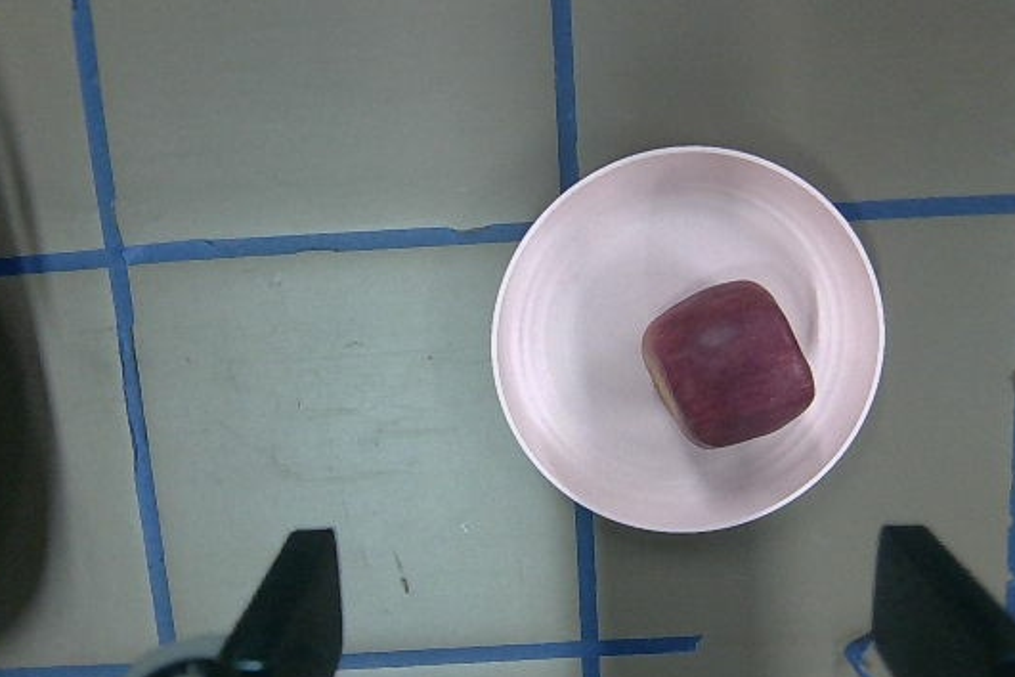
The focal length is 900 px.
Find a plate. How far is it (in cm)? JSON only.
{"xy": [668, 222], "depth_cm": 45.7}
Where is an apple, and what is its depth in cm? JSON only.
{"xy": [727, 366], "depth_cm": 39.5}
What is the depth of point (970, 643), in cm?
11.1
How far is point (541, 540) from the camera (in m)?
0.49
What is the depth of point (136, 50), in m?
0.45
